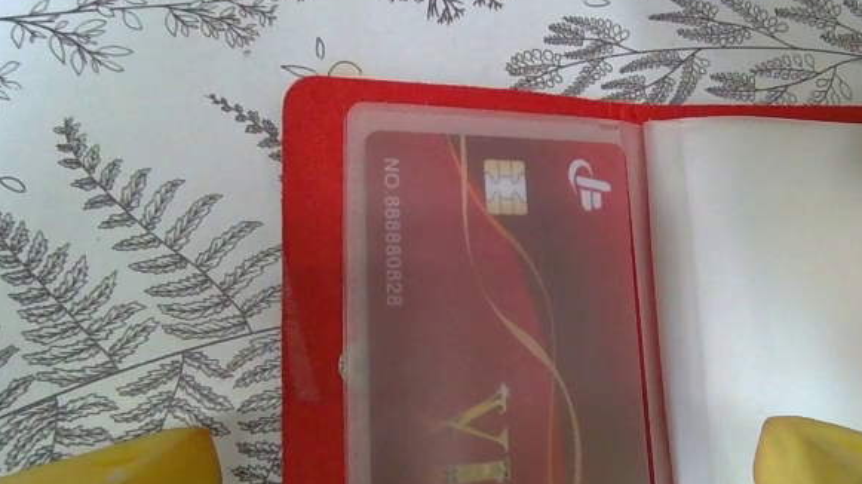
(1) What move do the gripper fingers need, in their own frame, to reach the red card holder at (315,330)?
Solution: 0.03 meters left; 0.01 meters up; 0.02 meters forward
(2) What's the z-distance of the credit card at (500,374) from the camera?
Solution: 0.11 meters
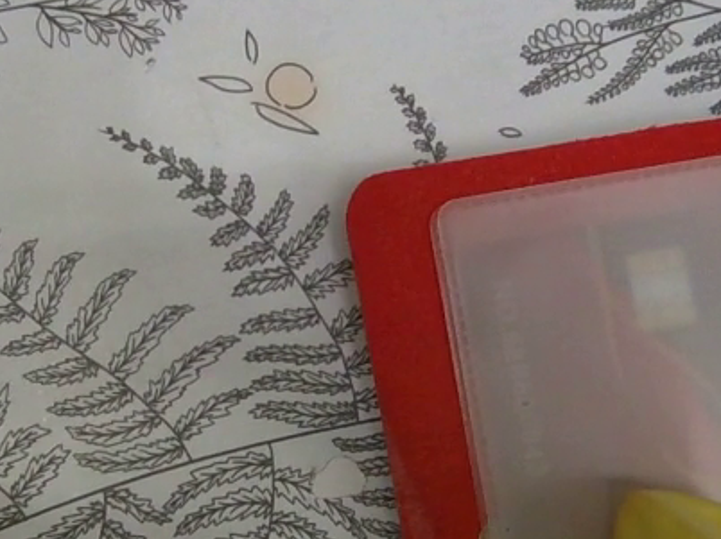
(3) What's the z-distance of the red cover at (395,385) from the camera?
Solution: 0.10 meters
